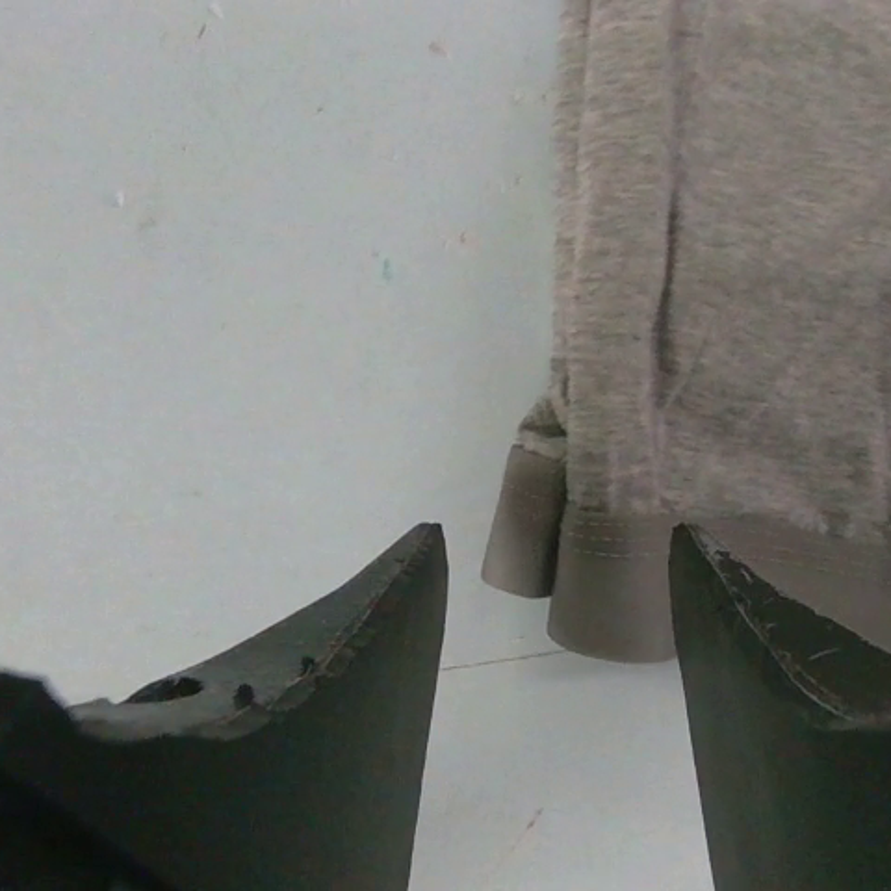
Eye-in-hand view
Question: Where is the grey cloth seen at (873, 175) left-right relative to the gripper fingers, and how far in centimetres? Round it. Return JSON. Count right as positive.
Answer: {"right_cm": 8}

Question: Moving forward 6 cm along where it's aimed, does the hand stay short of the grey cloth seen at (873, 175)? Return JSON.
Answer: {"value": true}

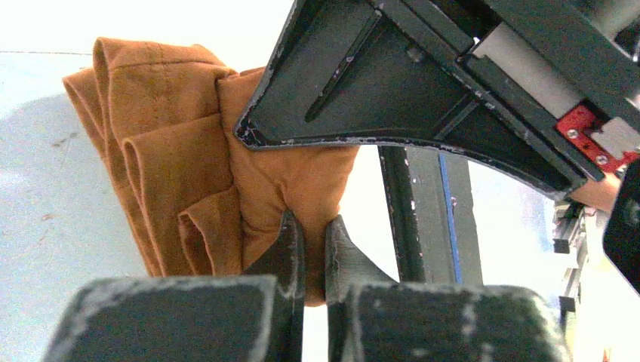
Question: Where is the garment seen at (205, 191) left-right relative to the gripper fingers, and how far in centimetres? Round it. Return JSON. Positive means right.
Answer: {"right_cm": -4}

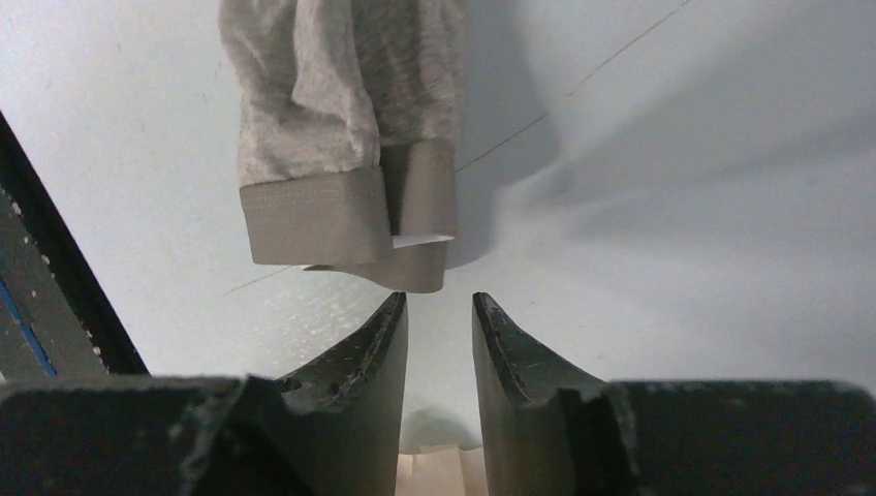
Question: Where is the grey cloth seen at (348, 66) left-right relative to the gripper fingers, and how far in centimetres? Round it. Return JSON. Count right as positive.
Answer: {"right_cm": -3}

